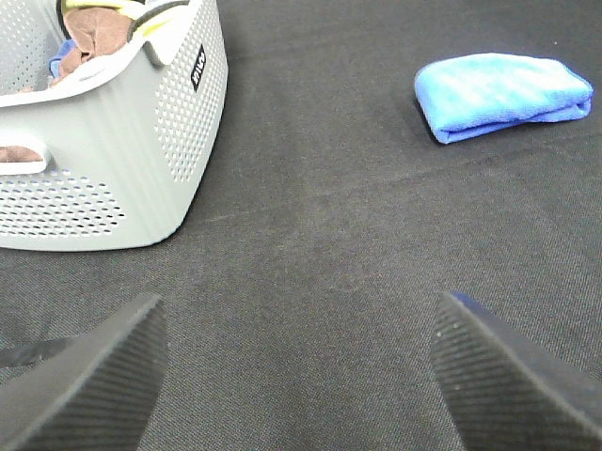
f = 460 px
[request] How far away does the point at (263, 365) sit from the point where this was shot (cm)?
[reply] 36.9 centimetres
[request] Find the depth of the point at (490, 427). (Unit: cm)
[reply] 9.2 centimetres
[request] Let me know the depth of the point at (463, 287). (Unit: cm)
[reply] 40.2 centimetres
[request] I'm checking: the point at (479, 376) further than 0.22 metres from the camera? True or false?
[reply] False
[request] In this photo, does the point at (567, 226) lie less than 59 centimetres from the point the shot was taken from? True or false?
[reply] True
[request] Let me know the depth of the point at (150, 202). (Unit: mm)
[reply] 408 millimetres
